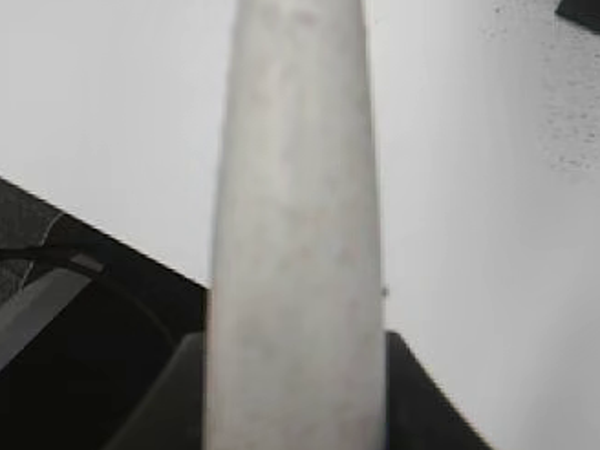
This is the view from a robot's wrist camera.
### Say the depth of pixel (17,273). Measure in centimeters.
roughly 120 cm

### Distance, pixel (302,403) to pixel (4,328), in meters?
roughly 0.86 m

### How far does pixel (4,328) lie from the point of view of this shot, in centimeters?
roughly 89 cm

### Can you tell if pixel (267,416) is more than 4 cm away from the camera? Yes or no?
yes

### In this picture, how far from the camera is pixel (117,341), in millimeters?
roughly 782 mm

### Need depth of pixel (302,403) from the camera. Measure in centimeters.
roughly 9 cm

